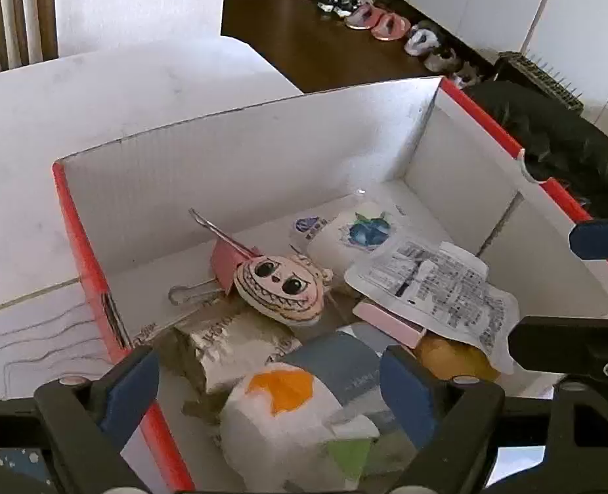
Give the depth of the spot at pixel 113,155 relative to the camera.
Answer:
24.0 cm
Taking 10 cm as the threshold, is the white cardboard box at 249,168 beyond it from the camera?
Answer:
yes
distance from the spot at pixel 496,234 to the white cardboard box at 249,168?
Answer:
18.5 cm
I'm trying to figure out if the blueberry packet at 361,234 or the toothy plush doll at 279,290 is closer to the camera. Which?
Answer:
the toothy plush doll
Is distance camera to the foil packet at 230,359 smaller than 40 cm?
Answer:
yes
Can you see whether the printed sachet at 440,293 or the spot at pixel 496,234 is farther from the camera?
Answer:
the spot at pixel 496,234
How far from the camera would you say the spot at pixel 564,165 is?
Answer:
50.7 cm
